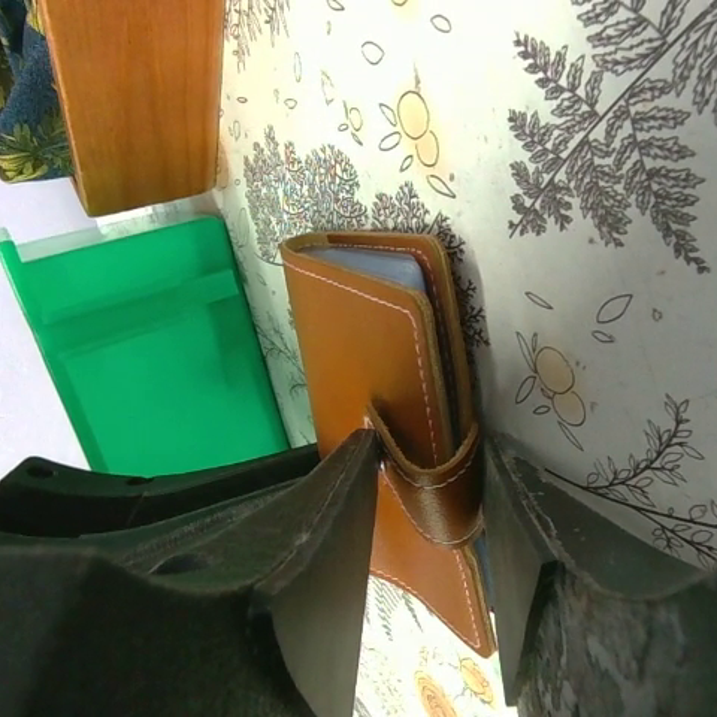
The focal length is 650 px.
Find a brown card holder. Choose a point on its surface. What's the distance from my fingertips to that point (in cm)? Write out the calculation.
Where the fingertips would meet: pixel (429, 445), depth ≈ 14.9 cm
Brown card holder: pixel (381, 329), depth ≈ 14.2 cm
Ahead = object depth - fingertip depth = 14.2 - 14.9 = -0.7 cm
Right of the fingertips ≈ -1.0 cm
Down from the fingertips ≈ -2.6 cm
Distance = √(ahead² + right² + down²) = √((-0.7)² + (-1.0)² + (-2.6)²) = 2.9 cm
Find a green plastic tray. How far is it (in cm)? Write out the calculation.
Pixel: (130, 299)
Opposite edges: (46, 367), (247, 309)
Size in the image = √((247 - 46)² + (367 - 309)²) = 209 px
True size ≈ 7.5 cm
Distance = focal length × true size / size in the image = 650 × 7.5 / 209 = 23.3 cm
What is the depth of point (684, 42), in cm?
8.1
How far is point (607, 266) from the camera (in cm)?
10.4
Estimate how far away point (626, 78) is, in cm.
8.9
